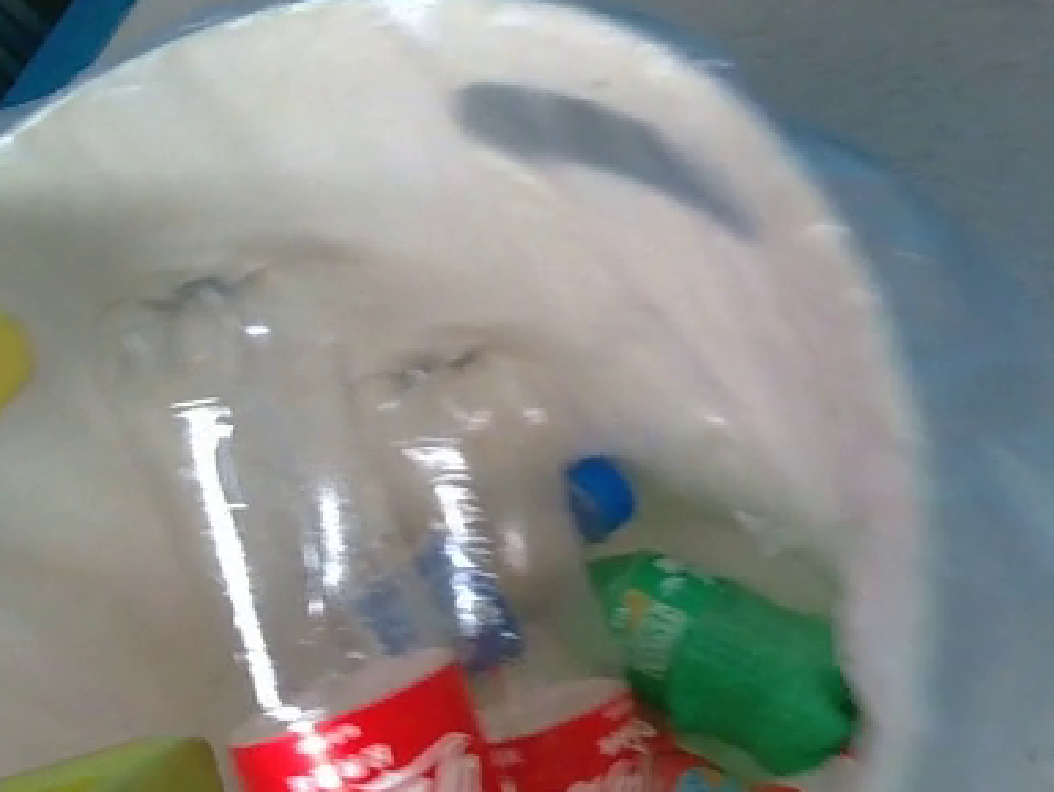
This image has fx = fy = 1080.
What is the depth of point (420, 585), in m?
0.298
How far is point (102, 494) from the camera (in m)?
0.303
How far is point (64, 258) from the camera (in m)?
0.269
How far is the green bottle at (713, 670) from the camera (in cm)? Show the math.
Actual size ~ 5.9 cm
Opposite edges: (687, 737), (746, 590)
Apparent size = sqrt((746 - 687)**2 + (737 - 590)**2) = 158 px
Depth = focal length * actual size / apparent size = 1080 * 5.9 / 158 = 40.3 cm
